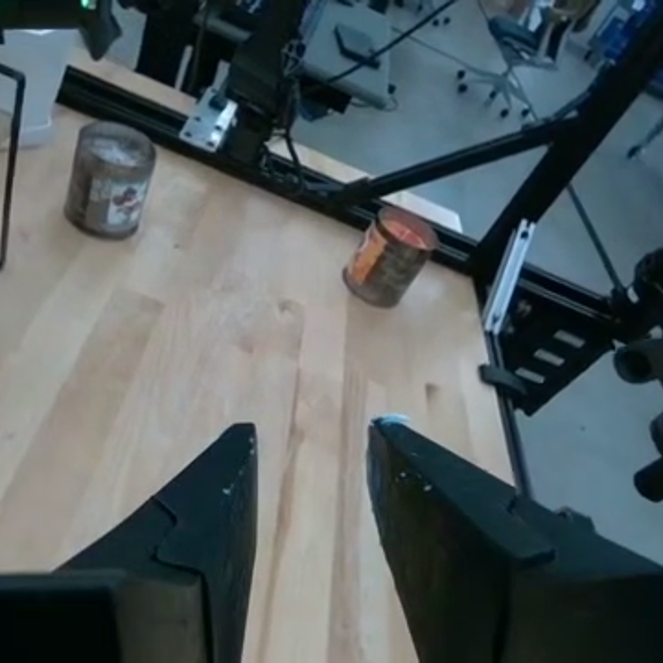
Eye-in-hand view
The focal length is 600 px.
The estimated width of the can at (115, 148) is 7.2 centimetres.
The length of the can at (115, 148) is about 10.9 centimetres.
